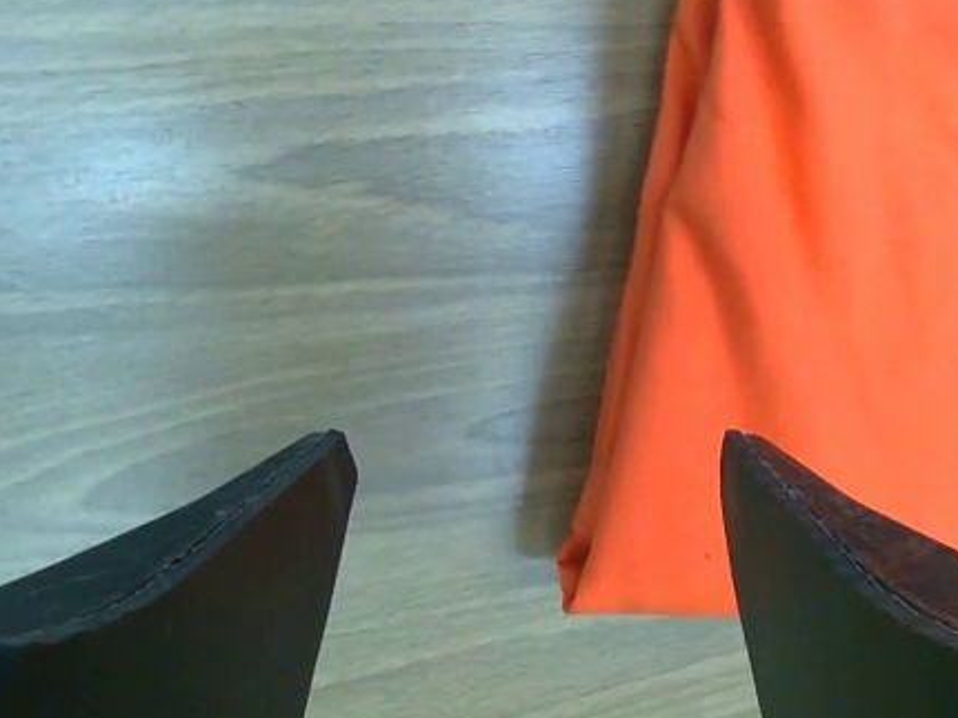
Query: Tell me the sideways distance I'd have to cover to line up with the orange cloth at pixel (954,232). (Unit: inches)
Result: 4.5 in right.
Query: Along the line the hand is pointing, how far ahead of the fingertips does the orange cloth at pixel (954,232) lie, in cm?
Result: 9.5 cm.
